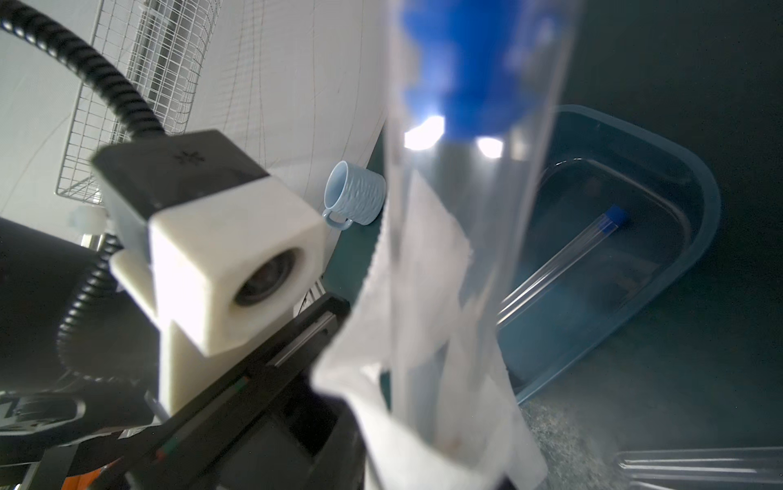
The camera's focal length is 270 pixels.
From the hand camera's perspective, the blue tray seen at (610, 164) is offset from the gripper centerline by 0.035 meters up.
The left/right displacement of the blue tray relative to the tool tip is 0.185 meters to the right.
